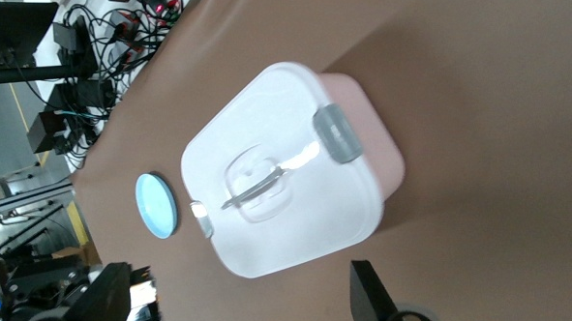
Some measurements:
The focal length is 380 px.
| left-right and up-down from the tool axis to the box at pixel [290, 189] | 4.7 centimetres right and 5.0 centimetres down |
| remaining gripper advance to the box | 31.2 centimetres |
